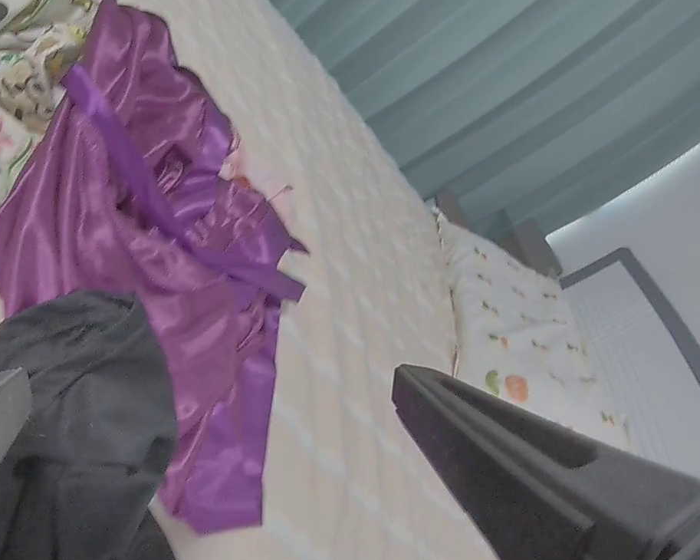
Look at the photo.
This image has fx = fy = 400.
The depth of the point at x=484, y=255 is 1030 mm.
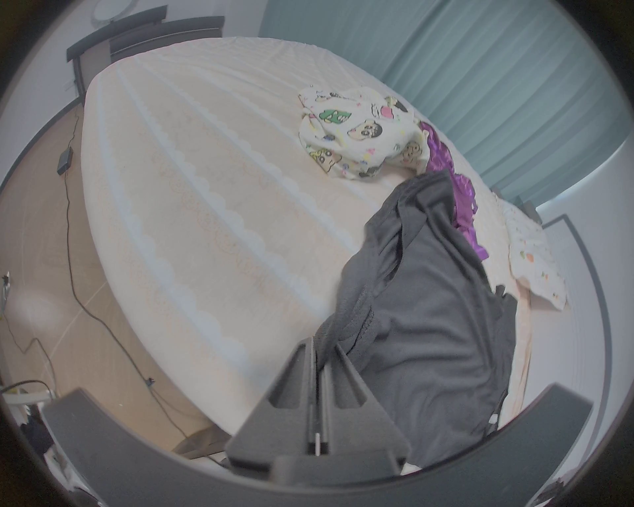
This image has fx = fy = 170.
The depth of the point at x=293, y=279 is 153 mm.
